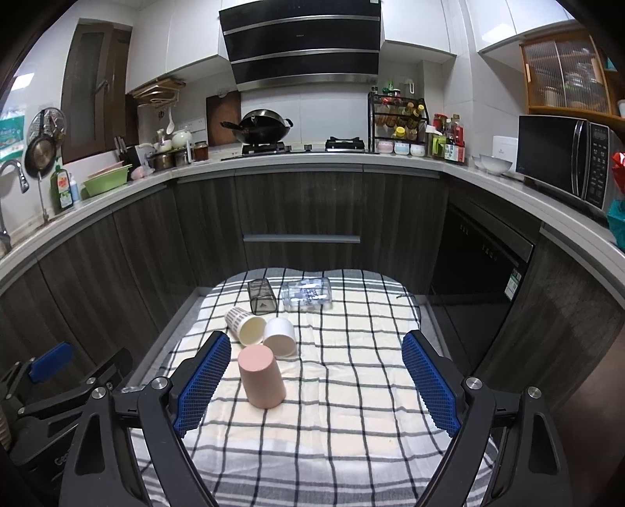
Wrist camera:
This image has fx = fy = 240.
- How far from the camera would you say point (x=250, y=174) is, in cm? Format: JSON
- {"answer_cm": 102.3}
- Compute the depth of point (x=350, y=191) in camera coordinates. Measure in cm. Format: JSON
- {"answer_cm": 102.6}
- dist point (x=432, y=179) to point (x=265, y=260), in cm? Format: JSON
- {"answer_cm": 92.2}
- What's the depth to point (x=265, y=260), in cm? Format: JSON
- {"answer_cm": 125.3}
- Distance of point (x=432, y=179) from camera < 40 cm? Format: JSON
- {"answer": false}
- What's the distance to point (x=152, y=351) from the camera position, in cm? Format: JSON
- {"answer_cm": 95.4}
